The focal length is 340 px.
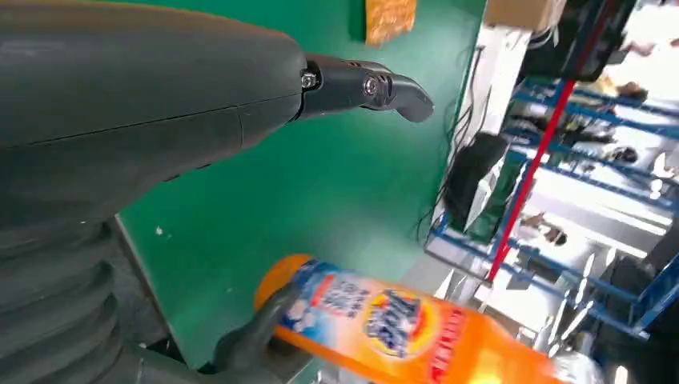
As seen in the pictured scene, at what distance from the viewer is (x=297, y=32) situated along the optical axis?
37.7 cm

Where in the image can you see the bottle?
[401,328]

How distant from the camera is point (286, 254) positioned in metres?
0.541

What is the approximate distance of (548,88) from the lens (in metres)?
2.263
